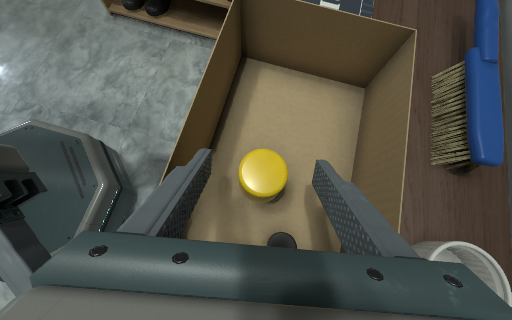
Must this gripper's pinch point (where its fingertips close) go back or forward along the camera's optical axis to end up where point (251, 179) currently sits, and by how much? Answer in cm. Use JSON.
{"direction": "forward", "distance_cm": 3.8}

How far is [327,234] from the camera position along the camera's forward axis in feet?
0.937

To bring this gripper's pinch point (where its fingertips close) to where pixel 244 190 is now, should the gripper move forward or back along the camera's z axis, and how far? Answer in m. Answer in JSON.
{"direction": "forward", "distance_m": 0.047}

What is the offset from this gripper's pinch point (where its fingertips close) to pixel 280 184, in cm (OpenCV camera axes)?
(2.0, 2.0, 3.8)

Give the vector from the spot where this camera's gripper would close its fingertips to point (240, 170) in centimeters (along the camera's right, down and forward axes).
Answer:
(-2.3, 0.5, 4.1)

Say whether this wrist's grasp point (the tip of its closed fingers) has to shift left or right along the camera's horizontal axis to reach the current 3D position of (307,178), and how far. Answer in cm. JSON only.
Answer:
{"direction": "right", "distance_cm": 6.2}

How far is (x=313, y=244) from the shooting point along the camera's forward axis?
282 mm

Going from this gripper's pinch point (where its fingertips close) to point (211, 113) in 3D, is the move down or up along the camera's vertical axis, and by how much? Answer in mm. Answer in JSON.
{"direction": "up", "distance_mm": 62}

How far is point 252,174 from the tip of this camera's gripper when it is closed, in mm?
42

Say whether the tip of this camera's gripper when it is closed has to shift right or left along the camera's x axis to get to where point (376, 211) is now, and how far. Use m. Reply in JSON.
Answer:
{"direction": "right", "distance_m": 0.060}

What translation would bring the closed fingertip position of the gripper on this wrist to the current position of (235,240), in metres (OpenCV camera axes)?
(-0.031, 0.091, 0.071)

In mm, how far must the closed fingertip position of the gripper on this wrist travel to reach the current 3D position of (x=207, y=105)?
99

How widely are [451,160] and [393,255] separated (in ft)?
0.928

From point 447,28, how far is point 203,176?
0.483m

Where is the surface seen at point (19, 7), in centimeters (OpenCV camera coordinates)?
(-138.9, -89.5, 135.7)

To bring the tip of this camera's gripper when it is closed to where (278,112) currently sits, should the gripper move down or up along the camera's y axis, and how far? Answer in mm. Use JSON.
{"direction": "up", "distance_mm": 74}

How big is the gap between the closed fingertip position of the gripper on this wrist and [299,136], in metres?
0.131

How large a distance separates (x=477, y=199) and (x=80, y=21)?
6.200ft

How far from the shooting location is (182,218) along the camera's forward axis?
0.129 metres

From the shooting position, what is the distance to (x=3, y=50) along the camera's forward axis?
1.272 meters
